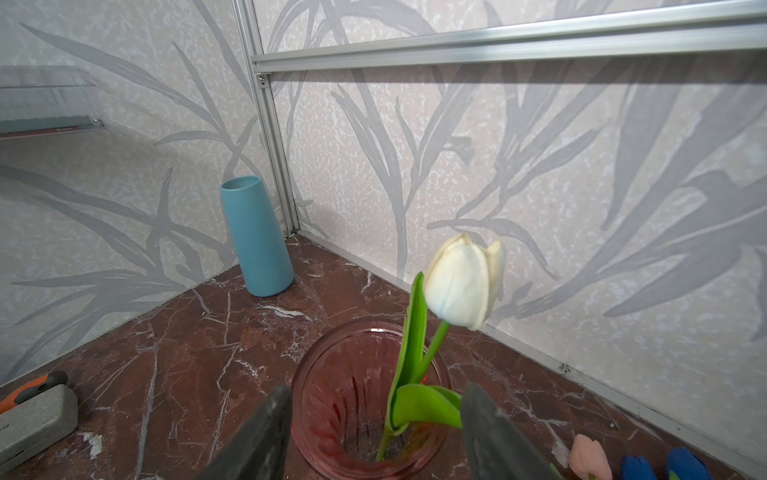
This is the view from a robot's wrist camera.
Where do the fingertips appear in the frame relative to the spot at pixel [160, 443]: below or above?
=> Above.
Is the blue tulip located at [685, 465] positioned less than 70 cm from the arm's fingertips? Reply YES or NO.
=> YES.
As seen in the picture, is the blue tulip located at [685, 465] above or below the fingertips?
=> Below.
